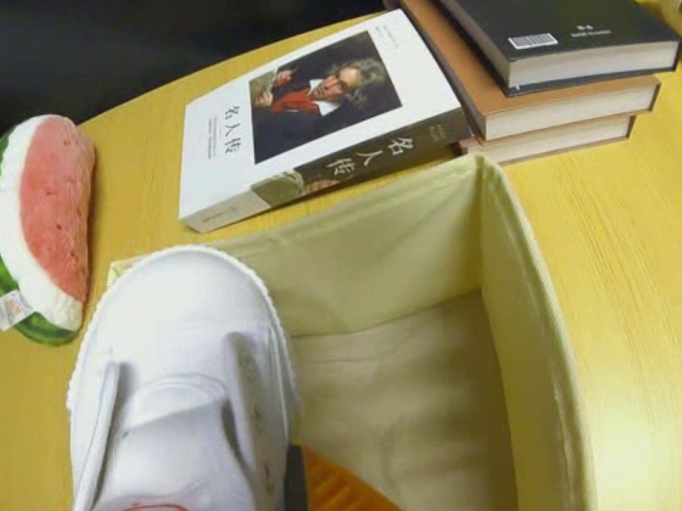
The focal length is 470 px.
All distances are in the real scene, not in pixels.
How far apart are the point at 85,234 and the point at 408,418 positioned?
39.2 cm

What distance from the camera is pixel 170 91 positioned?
573mm

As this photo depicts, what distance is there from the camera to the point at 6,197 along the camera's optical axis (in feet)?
1.228

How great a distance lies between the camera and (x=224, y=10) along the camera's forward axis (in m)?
0.559

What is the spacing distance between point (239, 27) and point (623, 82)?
51.6cm

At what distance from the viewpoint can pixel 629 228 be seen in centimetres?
33.8

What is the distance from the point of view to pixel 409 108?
0.351 meters

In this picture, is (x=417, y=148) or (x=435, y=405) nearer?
(x=435, y=405)

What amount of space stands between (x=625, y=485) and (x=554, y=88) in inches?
13.22

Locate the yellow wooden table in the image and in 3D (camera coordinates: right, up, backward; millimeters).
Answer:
(675,280), at (271, -20, -307)

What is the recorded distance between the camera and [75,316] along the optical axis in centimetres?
42.1

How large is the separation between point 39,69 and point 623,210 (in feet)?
2.451

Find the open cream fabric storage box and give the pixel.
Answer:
[531, 366]

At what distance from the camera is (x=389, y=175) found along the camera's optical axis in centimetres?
42.1

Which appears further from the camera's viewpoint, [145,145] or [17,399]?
[145,145]

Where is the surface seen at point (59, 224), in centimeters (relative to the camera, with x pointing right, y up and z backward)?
(-28.3, 3.9, -41.7)

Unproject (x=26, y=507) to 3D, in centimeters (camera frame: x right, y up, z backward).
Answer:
(-33.4, -32.1, -35.9)

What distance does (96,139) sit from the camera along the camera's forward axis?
22.65 inches

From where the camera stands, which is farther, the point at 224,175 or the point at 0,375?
the point at 0,375
